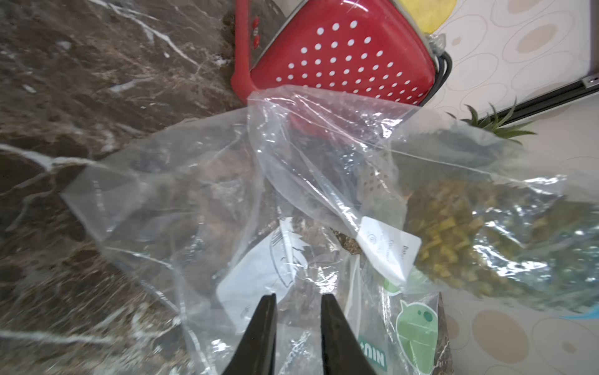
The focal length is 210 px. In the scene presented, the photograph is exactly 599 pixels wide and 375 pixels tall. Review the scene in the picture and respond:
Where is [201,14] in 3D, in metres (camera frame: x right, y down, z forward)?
(-0.132, -0.223, 0.289)

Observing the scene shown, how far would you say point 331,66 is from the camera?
0.785ft

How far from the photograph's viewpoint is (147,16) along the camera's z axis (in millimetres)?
241

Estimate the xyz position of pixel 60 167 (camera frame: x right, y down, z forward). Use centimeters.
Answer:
(-18.8, -1.5, 16.6)

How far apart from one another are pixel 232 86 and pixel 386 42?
18.9 cm

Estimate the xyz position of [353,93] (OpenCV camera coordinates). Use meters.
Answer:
(0.075, -0.117, 0.280)

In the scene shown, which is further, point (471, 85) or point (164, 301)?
point (471, 85)

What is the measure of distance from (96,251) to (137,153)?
0.284 ft

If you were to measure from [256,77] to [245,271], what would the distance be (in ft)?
0.724

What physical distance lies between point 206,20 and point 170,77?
11.5 cm

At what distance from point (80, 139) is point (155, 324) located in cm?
16.1

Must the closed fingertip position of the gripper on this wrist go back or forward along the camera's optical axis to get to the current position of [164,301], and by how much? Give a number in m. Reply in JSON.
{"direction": "forward", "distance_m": 0.093}

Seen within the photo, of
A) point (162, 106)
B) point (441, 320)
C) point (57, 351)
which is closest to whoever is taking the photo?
point (57, 351)

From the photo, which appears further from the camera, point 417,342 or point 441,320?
point 441,320

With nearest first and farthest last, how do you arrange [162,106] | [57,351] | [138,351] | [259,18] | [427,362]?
[57,351] < [138,351] < [162,106] < [259,18] < [427,362]

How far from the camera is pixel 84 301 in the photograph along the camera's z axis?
0.519 feet

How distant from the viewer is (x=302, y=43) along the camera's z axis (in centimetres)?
21.5

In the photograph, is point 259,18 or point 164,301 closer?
point 164,301

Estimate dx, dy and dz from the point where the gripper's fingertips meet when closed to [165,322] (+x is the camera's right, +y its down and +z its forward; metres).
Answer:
(-0.117, 0.062, 0.090)

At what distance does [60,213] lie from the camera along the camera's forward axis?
0.527 ft

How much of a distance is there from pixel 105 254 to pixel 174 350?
0.320 ft

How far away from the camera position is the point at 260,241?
0.856 feet

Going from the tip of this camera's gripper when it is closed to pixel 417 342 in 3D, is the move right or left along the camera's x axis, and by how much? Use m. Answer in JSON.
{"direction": "right", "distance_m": 0.218}

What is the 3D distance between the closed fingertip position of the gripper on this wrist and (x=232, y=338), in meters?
0.164

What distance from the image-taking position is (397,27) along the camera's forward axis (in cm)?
21.3

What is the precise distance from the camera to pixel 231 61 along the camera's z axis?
30.4 centimetres

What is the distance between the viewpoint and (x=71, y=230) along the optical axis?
16.2cm
